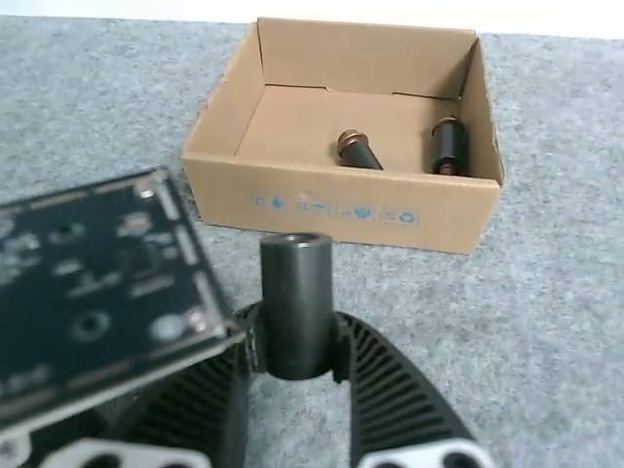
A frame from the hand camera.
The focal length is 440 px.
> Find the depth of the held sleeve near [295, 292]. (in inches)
About 4.5 inches
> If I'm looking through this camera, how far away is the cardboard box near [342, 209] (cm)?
About 22.1 centimeters
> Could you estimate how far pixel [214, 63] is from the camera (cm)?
About 36.7 centimeters
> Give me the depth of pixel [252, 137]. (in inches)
About 11.8 inches
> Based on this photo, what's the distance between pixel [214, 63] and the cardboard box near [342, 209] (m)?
About 0.220 meters
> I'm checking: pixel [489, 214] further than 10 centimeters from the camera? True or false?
True
